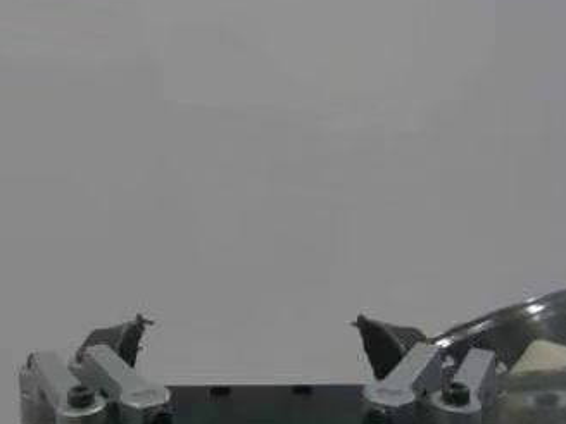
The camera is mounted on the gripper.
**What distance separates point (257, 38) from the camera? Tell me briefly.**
The distance between the lens and point (257, 38) is 67.4cm.

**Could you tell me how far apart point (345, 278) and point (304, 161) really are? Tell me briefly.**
The 3D distance between point (345, 278) and point (304, 161) comes to 14.8cm.

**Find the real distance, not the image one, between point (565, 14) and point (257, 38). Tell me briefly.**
Going straight from point (565, 14) to point (257, 38) covers 44.3cm.

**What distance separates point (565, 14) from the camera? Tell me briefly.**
Point (565, 14) appears at a camera distance of 81.3cm.

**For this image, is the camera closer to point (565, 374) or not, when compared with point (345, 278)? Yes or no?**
Yes.

